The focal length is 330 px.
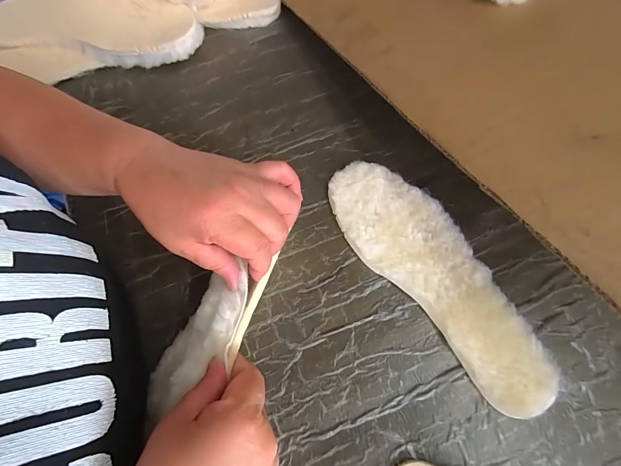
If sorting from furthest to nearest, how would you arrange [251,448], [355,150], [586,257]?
[355,150], [586,257], [251,448]

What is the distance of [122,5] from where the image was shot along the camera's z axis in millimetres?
411

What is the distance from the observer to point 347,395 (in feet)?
0.96

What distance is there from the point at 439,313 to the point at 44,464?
0.29 m

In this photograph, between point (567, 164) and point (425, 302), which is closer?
point (567, 164)

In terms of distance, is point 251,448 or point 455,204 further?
point 455,204

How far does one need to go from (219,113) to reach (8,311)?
0.30 m

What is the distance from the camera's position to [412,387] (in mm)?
295

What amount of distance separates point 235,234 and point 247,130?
0.698 feet

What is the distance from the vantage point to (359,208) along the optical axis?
0.35 meters

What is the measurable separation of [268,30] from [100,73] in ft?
0.73

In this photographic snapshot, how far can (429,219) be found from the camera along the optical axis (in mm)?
335

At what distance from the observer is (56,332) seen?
192 mm

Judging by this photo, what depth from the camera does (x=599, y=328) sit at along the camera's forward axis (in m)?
0.30

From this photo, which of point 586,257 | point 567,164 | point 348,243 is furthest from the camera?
point 348,243

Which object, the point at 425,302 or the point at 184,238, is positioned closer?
the point at 184,238

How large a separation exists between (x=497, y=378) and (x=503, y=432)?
4.4 centimetres

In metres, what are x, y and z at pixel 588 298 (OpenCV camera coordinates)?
(0.264, 0.062, 0.314)

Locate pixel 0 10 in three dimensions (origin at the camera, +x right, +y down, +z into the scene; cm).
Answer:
(-39.4, -28.3, 42.5)

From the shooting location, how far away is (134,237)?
35.2 centimetres

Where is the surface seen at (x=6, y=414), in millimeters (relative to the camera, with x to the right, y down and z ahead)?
(-151, 90, 167)

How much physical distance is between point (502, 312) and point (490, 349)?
3.6cm

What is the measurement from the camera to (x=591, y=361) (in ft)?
0.97
